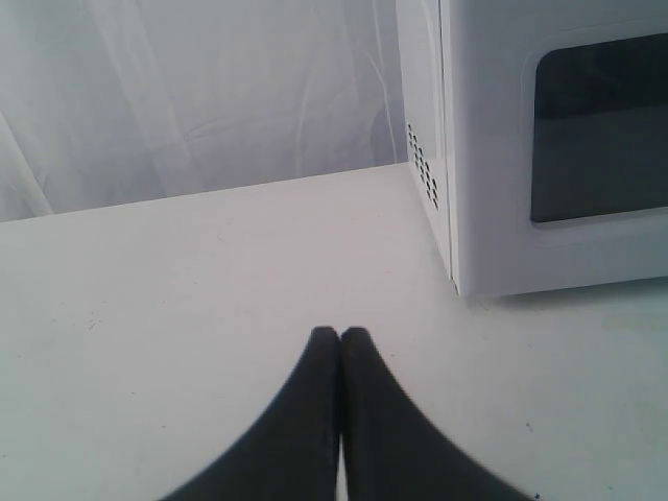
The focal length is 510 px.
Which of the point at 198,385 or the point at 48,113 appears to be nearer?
the point at 198,385

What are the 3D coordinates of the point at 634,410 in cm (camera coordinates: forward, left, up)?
(31.4, -18.3, -11.1)

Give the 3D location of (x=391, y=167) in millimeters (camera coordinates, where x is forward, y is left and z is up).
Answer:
(617, -72, 72)

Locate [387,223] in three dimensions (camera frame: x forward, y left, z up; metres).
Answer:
(0.504, -0.055, 0.003)

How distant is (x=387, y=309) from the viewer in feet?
1.311

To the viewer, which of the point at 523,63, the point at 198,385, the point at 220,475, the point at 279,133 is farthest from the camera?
the point at 279,133

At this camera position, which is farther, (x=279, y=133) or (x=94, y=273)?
(x=279, y=133)

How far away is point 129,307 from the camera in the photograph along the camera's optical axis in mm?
459

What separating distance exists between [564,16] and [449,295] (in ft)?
0.722

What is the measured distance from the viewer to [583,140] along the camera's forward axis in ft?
0.964

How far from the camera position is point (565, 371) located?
338 millimetres

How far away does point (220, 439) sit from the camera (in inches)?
13.53

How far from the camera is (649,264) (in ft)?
1.153

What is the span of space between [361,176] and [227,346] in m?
0.280

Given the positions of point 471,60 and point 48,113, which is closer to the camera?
point 471,60

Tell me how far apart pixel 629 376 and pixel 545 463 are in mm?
81

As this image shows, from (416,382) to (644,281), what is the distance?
0.602 ft

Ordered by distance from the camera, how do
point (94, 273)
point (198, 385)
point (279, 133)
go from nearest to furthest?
point (198, 385), point (94, 273), point (279, 133)

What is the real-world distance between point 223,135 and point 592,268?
46.5cm

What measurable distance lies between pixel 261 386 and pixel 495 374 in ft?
0.530

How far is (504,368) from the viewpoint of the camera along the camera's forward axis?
1.132 feet

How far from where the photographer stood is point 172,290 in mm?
467

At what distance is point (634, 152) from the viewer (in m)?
0.300
